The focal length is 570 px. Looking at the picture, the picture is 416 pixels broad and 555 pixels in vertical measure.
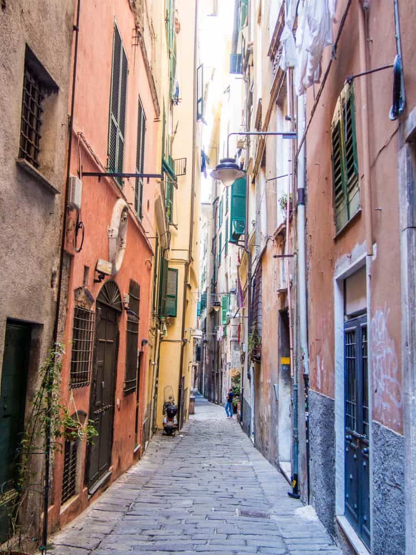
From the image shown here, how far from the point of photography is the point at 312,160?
298 inches

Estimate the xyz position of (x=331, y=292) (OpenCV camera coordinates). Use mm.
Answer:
(1380, 169, 6362)

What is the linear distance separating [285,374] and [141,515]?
181 inches

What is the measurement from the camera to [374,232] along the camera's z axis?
4436 mm

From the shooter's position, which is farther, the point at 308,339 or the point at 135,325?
the point at 135,325

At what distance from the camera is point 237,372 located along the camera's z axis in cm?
2788

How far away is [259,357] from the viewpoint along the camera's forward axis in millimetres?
14103

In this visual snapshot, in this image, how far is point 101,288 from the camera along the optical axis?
25.1ft

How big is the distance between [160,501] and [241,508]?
112cm

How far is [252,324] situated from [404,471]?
12194 mm

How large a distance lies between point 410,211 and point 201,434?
1542cm

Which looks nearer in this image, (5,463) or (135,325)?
(5,463)

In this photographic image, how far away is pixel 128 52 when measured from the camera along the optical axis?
9.19 m

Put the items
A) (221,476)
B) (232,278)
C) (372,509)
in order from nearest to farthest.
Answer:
(372,509) → (221,476) → (232,278)

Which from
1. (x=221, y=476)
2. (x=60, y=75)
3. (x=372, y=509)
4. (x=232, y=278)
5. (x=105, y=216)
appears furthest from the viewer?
(x=232, y=278)

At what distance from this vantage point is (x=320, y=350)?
6.93 metres

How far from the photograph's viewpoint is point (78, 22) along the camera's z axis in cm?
599

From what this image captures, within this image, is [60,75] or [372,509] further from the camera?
[60,75]

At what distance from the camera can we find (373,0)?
448cm

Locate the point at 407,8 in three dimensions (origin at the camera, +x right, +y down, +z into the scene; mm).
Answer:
(1259, -1692, 3586)

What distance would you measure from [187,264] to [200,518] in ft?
50.1

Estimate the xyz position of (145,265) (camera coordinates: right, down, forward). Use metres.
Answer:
(-1.35, -0.25, 12.30)

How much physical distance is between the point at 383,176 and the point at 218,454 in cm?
998
